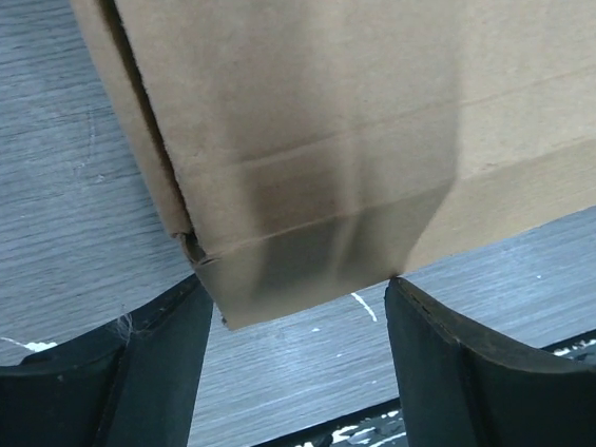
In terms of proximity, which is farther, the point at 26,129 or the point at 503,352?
the point at 26,129

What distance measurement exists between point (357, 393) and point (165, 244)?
135mm

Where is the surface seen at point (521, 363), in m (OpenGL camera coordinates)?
(0.039, -0.024, -0.070)

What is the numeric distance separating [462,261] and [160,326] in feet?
0.49

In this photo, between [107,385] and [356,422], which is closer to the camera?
[107,385]

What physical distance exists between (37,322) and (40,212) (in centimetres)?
4.6

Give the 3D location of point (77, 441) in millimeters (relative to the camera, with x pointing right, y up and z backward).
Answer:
(-35, -34, -64)

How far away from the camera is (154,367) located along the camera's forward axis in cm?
9.3

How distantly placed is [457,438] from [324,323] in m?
0.12

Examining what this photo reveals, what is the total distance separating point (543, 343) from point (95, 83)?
0.27 m

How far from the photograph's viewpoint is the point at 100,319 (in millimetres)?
162

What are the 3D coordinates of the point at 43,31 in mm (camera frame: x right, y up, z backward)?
(-72, 54, -117)

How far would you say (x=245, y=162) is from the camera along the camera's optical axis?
0.09 metres

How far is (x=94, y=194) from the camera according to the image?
140mm

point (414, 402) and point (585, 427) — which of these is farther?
point (414, 402)

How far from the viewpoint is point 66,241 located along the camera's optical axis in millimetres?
145

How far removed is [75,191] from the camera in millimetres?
138

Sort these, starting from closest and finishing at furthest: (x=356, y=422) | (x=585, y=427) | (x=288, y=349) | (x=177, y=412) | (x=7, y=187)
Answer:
(x=585, y=427), (x=177, y=412), (x=7, y=187), (x=288, y=349), (x=356, y=422)

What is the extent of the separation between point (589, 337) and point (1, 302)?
0.32 metres

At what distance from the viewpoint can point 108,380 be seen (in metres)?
0.07

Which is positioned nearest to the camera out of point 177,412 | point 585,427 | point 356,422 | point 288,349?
point 585,427

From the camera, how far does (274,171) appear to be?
94 mm

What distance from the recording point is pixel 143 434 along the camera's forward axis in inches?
3.41
